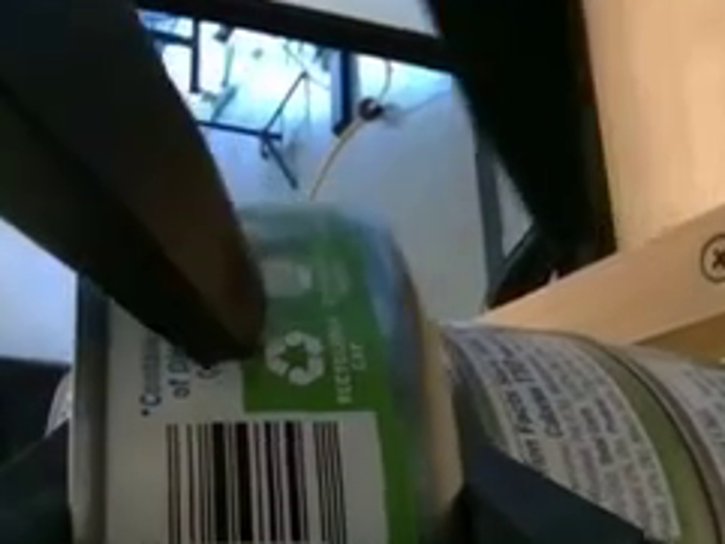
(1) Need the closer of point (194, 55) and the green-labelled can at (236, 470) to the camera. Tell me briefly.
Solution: The green-labelled can at (236, 470) is the nearer one.
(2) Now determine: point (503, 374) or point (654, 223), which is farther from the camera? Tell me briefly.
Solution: Point (654, 223).
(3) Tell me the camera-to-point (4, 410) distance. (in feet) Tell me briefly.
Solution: Roughly 10.6 feet from the viewpoint.
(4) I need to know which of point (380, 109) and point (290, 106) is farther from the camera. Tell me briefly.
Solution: Point (290, 106) is further away.
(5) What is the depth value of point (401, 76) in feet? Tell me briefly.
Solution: 8.4 feet.
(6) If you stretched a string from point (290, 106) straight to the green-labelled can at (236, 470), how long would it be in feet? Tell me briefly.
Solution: I get 10.2 feet.
